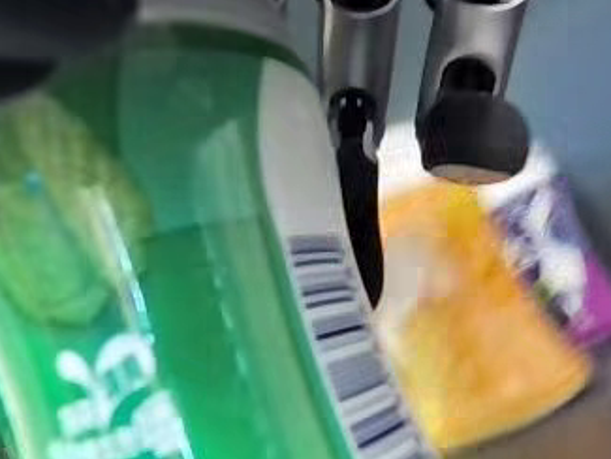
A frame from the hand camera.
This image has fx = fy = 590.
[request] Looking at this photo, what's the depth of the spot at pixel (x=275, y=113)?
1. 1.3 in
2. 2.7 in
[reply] 2
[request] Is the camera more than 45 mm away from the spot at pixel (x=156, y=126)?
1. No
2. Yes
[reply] 2
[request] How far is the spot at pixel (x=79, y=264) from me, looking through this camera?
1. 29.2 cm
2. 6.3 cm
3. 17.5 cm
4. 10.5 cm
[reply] 2
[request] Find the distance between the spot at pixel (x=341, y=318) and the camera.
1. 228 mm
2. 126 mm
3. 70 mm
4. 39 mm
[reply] 3
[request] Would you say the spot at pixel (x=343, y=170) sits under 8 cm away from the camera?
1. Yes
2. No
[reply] 2
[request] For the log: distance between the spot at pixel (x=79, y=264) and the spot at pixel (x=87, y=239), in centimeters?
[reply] 0.3 cm
